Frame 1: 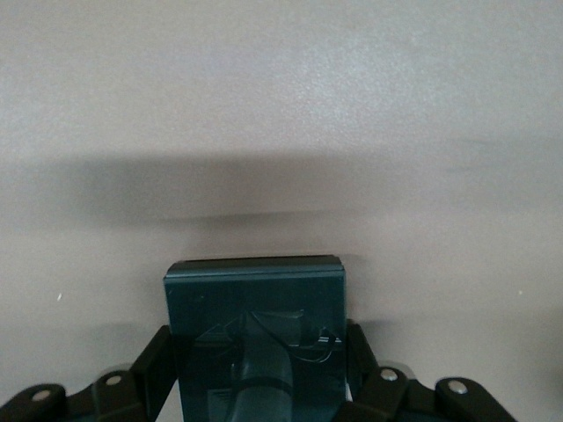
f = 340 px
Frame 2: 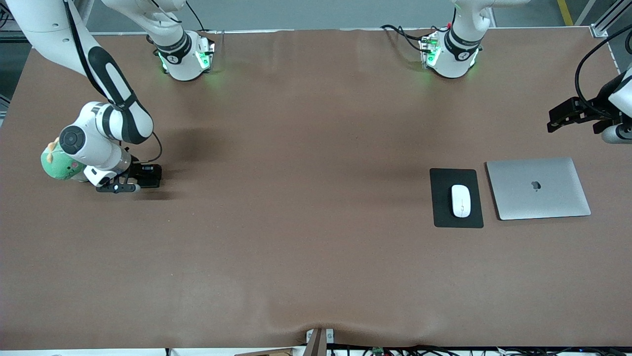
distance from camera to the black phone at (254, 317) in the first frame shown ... 13.3 centimeters
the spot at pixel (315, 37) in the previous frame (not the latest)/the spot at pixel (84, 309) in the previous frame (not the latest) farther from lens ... The spot at pixel (84, 309) in the previous frame (not the latest)
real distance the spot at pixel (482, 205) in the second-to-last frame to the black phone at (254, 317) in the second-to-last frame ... 10.2 centimeters
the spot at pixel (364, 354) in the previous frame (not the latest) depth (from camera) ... 12.4 centimeters
